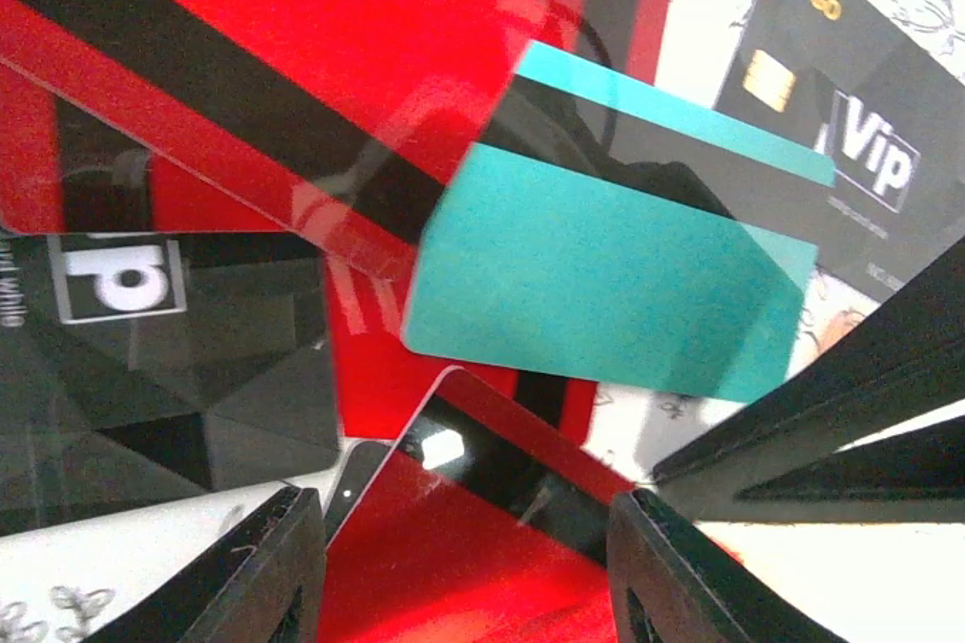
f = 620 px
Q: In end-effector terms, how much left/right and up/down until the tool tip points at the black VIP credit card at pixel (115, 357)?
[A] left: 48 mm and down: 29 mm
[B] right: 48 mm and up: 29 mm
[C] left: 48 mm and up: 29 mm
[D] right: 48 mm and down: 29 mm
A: [C]
